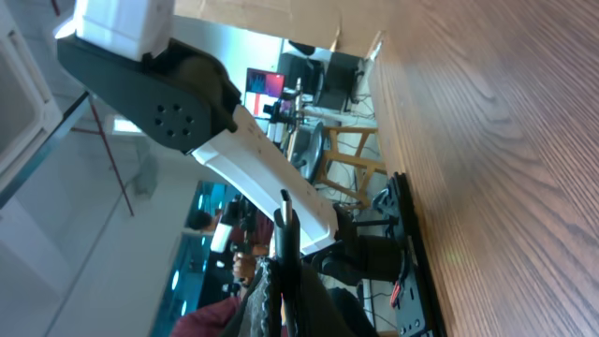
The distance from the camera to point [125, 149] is 457 cm.
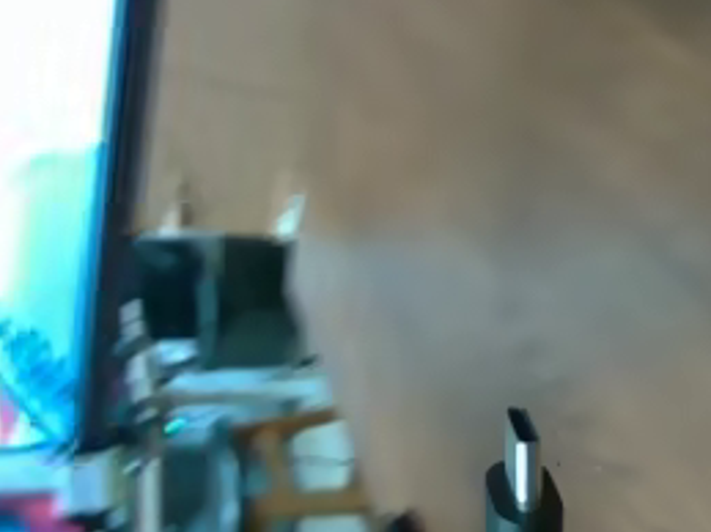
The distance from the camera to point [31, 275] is 27 cm.
